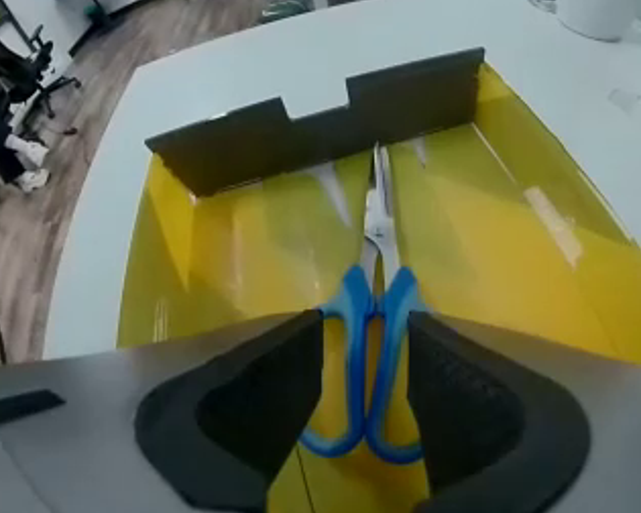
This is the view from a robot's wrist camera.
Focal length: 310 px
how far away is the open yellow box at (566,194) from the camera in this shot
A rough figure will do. roughly 11cm
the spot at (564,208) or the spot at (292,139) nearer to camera the spot at (564,208)
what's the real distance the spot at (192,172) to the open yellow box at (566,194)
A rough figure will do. roughly 20cm
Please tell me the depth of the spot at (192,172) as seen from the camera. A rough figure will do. roughly 17cm
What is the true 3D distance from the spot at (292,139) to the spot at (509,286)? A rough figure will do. roughly 14cm
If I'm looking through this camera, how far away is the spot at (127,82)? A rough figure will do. roughly 200cm
